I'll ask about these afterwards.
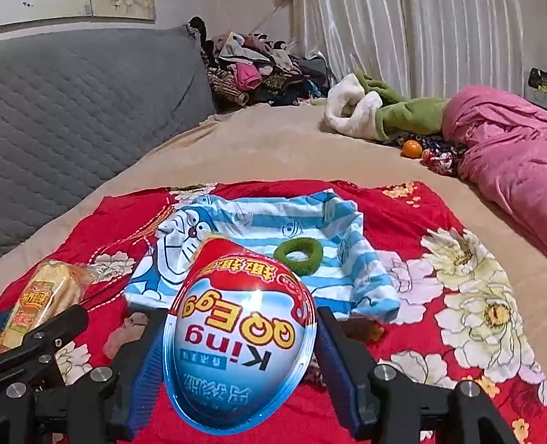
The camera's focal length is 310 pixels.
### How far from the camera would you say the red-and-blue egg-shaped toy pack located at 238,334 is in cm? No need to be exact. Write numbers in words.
eight centimetres

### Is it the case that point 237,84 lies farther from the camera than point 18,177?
yes

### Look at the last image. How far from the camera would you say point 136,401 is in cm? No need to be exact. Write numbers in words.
six centimetres

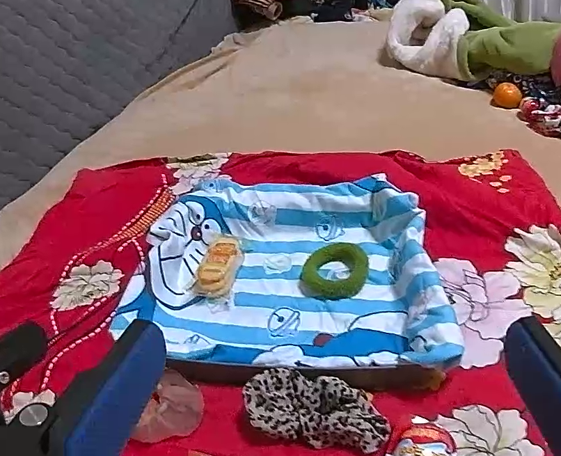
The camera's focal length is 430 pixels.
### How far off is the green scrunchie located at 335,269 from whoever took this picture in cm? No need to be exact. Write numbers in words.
forty-nine centimetres

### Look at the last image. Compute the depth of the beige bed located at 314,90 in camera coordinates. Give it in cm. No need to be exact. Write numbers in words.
ninety-seven centimetres

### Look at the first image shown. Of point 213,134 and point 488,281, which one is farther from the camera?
point 213,134

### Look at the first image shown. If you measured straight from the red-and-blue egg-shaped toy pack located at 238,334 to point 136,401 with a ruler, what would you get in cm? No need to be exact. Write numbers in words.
three centimetres

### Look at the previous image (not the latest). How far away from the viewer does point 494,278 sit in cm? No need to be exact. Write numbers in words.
thirty-five centimetres

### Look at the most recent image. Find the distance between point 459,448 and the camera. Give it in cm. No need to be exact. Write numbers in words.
thirty centimetres

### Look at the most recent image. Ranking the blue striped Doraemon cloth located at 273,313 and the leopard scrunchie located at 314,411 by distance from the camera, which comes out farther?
the blue striped Doraemon cloth

